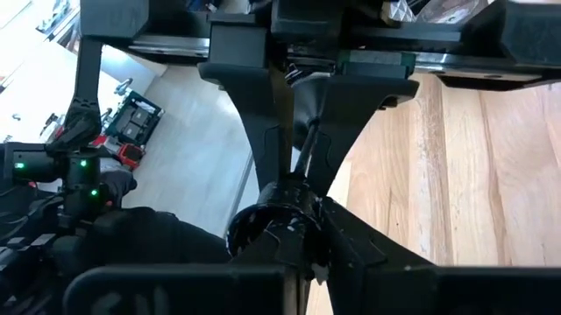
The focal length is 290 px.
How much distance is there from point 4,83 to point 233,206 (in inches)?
152.20

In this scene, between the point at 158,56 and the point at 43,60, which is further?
the point at 43,60

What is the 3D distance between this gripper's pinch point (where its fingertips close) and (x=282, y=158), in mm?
23

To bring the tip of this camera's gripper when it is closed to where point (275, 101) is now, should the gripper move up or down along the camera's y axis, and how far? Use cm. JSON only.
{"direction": "up", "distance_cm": 4.1}

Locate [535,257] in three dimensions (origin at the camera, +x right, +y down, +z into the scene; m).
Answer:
(0.219, 0.084, 0.242)

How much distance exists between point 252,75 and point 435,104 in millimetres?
374

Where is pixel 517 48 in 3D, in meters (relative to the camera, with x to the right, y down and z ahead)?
(0.068, -0.032, 0.081)

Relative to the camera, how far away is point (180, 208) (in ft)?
10.899

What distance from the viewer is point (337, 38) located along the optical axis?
9.0cm

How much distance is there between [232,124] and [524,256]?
3349 mm

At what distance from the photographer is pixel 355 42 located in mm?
101

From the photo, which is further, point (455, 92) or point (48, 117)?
point (48, 117)

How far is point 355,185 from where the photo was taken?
42.8 centimetres

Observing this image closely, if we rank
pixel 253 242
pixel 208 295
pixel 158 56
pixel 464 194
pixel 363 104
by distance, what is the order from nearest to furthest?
pixel 208 295, pixel 253 242, pixel 363 104, pixel 158 56, pixel 464 194

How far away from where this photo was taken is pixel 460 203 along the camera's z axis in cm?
30.6

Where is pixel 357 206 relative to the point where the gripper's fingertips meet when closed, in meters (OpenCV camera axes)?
(0.098, 0.048, 0.297)

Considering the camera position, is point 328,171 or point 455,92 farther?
point 455,92

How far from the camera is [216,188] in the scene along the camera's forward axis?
2.894 meters

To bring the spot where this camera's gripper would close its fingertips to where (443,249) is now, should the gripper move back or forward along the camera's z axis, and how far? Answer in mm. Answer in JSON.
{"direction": "forward", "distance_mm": 188}

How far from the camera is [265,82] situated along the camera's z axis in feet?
0.332

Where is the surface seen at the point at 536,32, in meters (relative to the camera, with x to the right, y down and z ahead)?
(0.072, -0.036, 0.079)

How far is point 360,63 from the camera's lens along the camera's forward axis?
100 millimetres

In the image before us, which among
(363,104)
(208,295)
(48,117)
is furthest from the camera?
(48,117)

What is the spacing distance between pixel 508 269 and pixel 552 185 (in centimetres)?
31.4

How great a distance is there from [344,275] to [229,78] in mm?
75

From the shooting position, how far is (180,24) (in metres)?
0.113

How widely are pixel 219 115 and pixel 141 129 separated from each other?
143.1 centimetres
